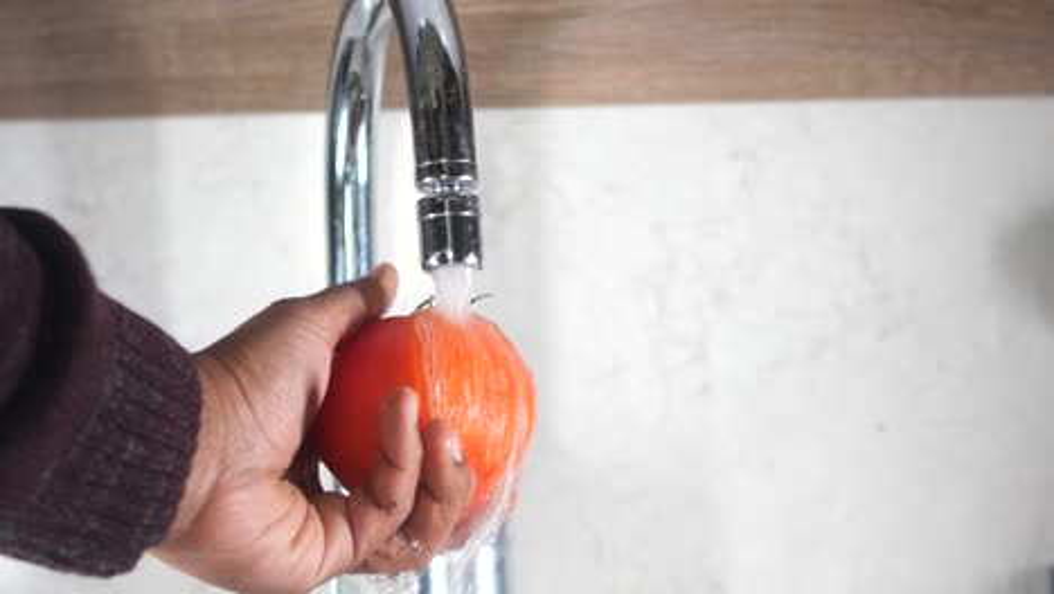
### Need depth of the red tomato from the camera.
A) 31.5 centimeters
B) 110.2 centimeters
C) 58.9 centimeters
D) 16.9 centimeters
C

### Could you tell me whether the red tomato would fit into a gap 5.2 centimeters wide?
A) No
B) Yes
A

